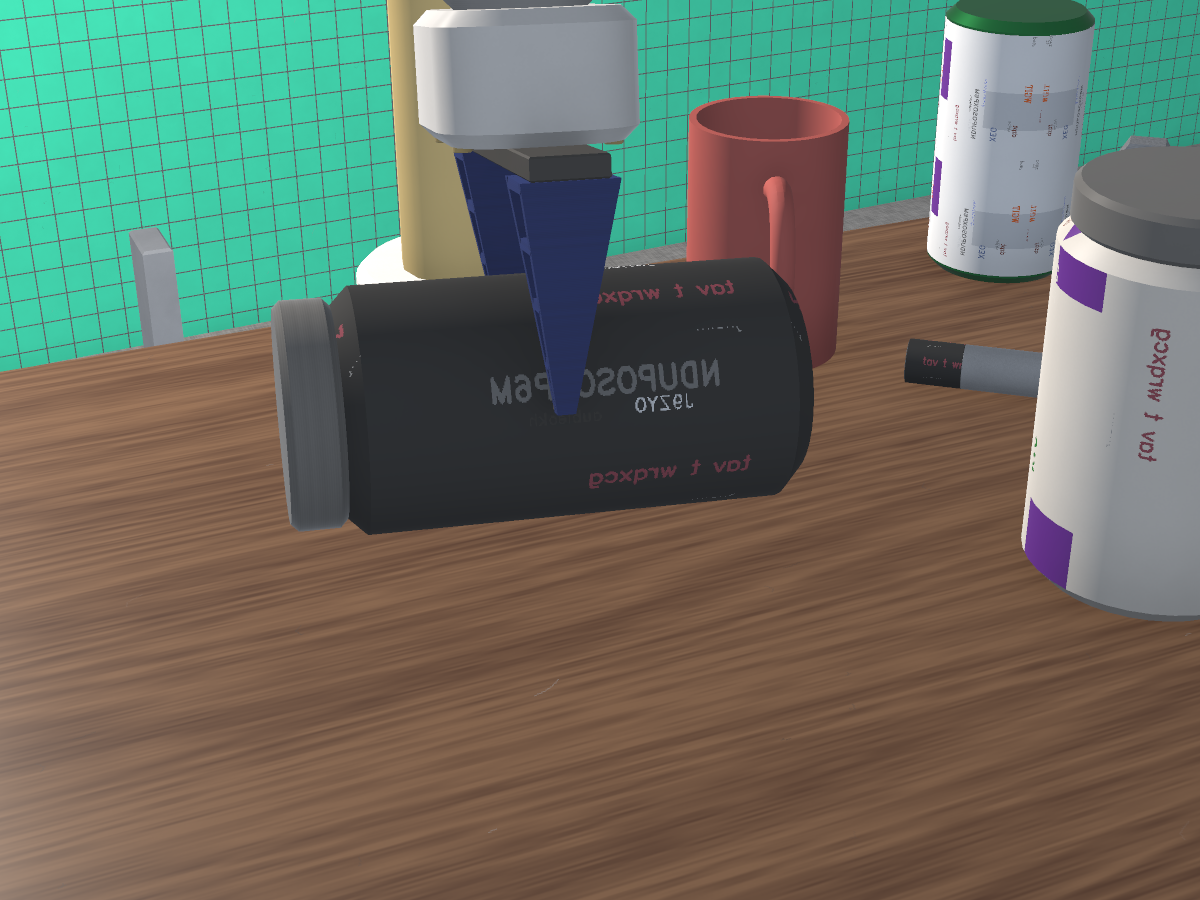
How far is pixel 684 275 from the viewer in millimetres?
480

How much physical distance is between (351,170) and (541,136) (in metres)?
2.584

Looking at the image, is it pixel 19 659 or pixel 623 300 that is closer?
pixel 623 300

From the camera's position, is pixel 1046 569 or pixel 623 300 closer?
pixel 623 300

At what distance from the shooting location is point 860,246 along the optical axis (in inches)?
34.74

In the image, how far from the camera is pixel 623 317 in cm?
46.6

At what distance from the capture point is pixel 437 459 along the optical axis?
0.454 m

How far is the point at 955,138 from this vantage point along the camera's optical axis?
2.683ft

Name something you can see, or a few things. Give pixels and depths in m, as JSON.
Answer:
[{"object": "jar", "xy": [485, 423], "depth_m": 0.454}, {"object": "battery", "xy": [973, 367], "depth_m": 0.722}]

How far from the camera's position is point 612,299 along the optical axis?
46.9 cm

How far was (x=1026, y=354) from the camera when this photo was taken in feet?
2.362

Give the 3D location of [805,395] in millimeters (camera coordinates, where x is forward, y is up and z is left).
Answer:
(474, 14, -54)

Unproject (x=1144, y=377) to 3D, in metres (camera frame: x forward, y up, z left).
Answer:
(0.536, 0.022, -0.163)

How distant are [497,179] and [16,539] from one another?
0.237 m

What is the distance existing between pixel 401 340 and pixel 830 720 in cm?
17.7

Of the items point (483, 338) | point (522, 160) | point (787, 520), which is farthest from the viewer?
point (787, 520)

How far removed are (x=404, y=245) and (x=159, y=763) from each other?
303 millimetres

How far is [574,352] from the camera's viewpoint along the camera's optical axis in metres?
0.443
